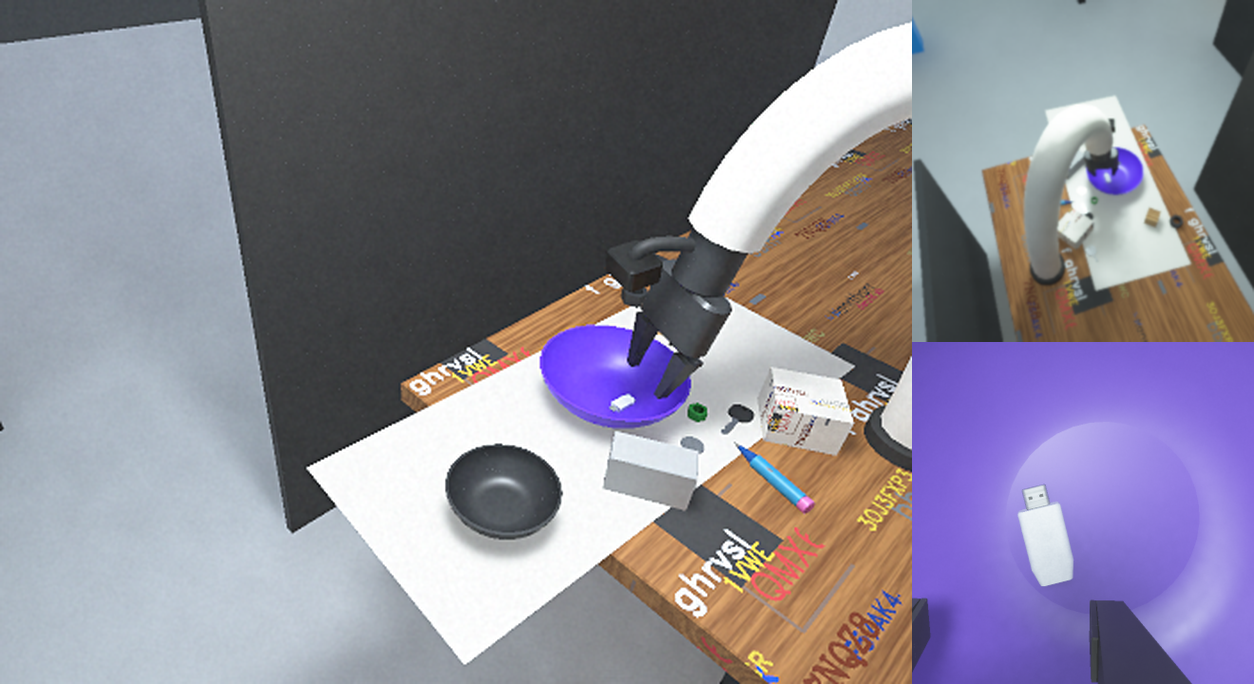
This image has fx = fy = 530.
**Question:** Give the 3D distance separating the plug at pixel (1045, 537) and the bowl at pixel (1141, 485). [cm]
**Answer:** 3.8 cm

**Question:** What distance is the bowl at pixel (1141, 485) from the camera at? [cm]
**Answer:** 18.3 cm

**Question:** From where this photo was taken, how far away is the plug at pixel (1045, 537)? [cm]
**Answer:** 17.4 cm

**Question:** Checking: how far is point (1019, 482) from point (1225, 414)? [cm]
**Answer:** 7.2 cm

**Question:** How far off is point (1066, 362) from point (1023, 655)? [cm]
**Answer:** 9.9 cm

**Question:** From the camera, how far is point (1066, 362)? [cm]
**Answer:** 16.9 cm

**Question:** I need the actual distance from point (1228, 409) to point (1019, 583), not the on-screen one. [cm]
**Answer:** 9.1 cm

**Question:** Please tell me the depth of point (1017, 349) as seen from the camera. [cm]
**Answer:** 16.0 cm

